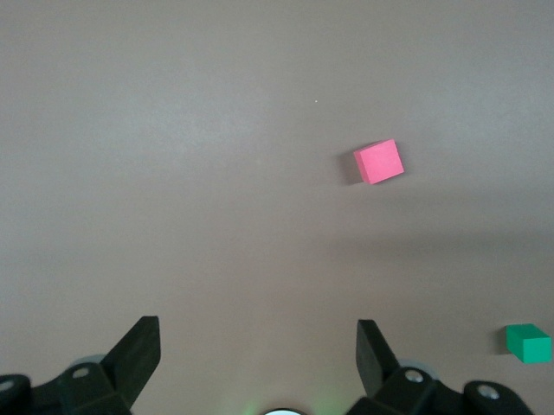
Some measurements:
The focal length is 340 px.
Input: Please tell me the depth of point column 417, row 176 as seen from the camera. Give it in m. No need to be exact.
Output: about 0.62 m
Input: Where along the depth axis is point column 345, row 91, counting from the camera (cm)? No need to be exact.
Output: about 60 cm
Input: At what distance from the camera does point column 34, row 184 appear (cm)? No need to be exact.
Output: about 66 cm
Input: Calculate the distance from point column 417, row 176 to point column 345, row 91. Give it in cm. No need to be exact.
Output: about 21 cm
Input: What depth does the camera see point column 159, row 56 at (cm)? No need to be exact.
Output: about 60 cm
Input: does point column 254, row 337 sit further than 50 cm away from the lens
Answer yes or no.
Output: yes
